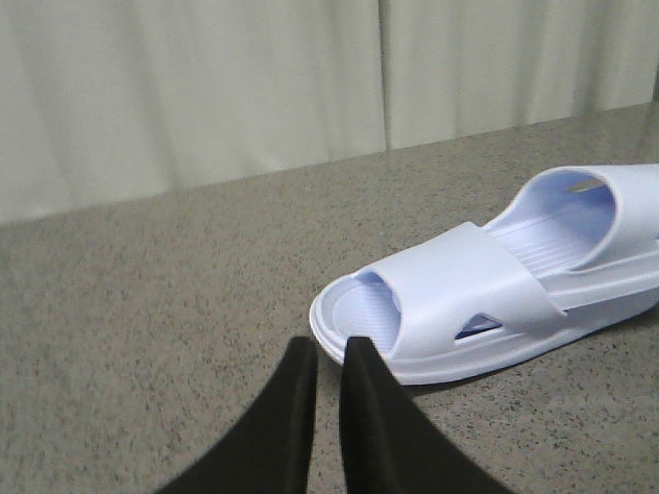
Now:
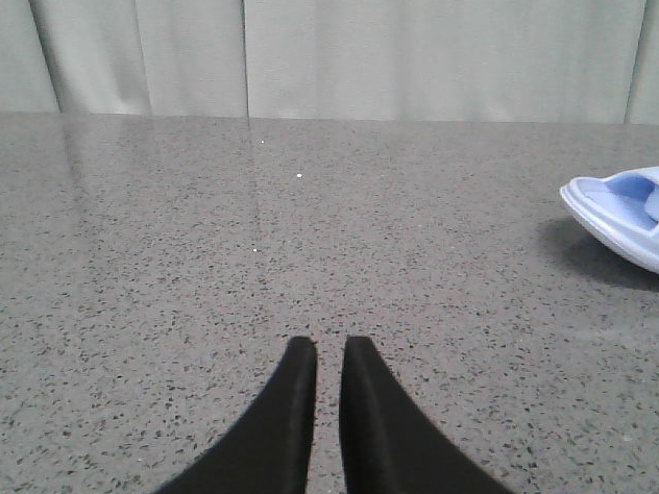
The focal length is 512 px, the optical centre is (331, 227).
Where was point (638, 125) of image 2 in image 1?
[398, 151]
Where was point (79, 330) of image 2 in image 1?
out of view
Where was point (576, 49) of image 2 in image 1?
[325, 91]
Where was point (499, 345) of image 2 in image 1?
out of view
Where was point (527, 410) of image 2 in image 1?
out of view
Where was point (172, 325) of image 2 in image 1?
out of view
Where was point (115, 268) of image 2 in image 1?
out of view
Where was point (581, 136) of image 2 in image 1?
[349, 177]
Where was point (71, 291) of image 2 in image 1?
out of view
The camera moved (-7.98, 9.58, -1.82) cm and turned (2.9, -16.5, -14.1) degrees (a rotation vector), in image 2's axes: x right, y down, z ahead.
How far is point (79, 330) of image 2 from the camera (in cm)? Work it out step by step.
Same point in image 1: out of view, so can't triangulate
Estimated depth ≈ 25.4 cm
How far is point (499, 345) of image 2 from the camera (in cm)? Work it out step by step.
Same point in image 1: out of view, so can't triangulate
Estimated depth ≈ 24.4 cm
